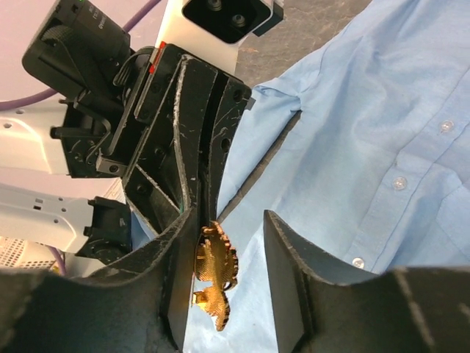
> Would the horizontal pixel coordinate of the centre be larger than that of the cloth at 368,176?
no
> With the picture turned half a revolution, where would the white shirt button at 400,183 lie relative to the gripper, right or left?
left
